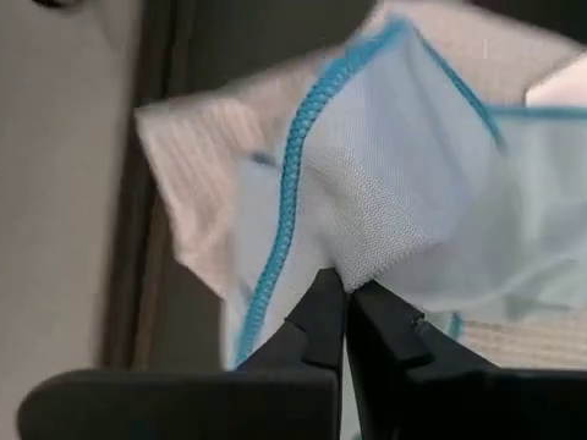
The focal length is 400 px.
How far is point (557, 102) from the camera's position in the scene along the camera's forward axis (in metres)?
0.205

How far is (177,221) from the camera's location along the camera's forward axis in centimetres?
24.3

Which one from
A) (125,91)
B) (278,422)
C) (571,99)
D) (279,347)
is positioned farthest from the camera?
(125,91)

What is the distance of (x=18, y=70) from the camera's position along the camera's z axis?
0.863 feet

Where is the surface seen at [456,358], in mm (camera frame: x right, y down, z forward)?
(25, 21, 59)

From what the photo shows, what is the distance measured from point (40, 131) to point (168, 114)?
9.6cm

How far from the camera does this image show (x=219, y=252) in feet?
0.795

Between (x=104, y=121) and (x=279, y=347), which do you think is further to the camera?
(x=104, y=121)

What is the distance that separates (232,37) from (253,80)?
0.029 m

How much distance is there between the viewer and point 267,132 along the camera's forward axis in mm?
237

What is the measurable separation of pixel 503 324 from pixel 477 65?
0.473 feet

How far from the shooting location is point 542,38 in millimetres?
214

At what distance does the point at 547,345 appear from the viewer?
0.707ft

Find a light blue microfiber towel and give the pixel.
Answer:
(440,208)

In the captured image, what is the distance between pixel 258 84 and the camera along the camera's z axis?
238 millimetres

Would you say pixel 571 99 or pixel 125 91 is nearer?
pixel 571 99

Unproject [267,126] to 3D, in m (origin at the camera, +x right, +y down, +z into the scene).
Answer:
(-0.015, -0.056, 0.237)

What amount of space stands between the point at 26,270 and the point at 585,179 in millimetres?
337
